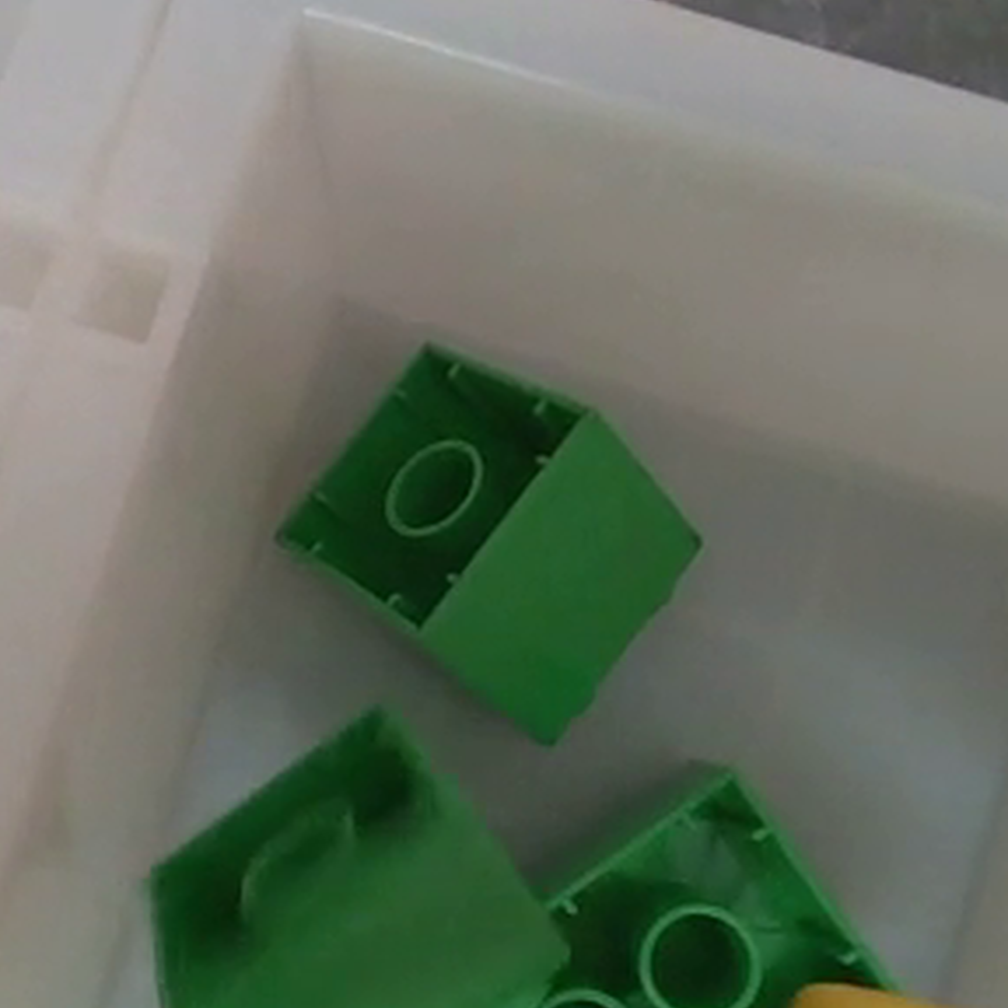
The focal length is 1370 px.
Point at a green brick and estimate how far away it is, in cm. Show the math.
Location: (488, 512)
Edge pixels: (368, 425), (637, 632)
Size in the image = √((637 − 368)² + (632 − 425)²) = 339 px
Actual size ≈ 3.9 cm
Distance from the camera = focal length × actual size / size in the image = 1370 × 3.9 / 339 = 15.8 cm
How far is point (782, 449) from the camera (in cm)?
17.3
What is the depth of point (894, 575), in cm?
17.3
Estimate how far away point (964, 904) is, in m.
0.17
